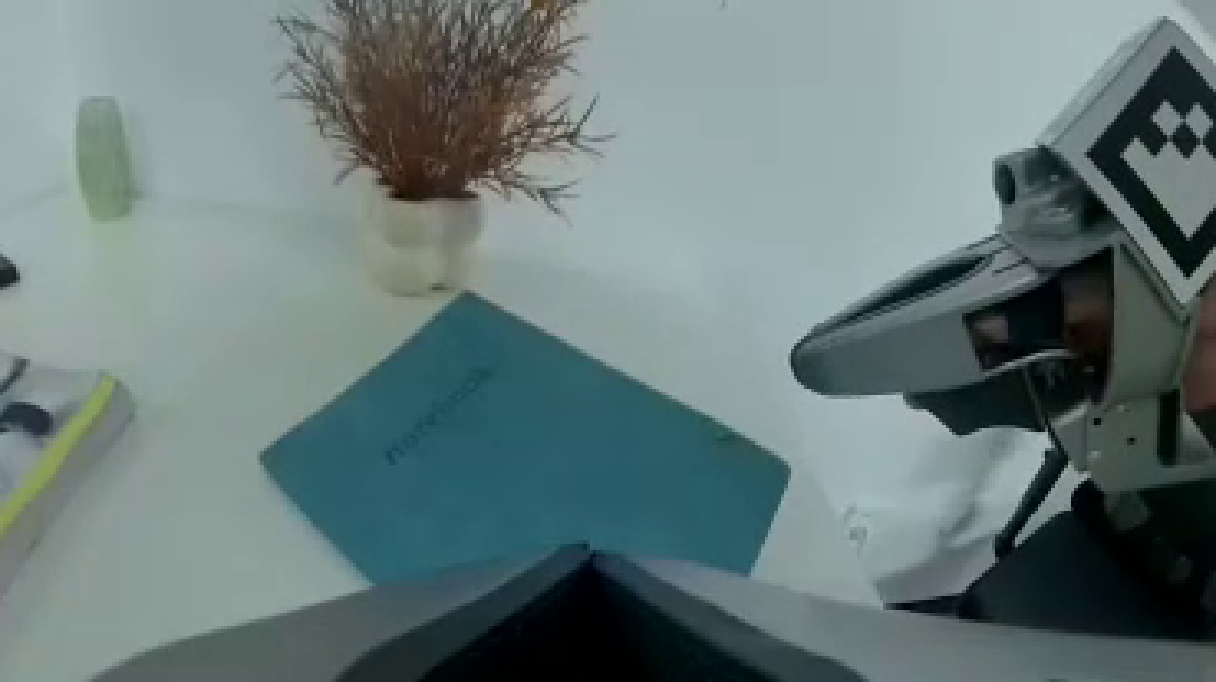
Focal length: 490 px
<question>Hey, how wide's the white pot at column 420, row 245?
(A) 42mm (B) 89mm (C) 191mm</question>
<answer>(B)</answer>
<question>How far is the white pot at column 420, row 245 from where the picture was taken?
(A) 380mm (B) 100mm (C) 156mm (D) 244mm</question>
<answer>(A)</answer>
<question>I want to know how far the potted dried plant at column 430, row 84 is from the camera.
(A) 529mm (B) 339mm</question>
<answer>(B)</answer>
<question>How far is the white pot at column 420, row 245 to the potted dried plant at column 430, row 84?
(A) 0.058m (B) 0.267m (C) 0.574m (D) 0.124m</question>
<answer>(D)</answer>
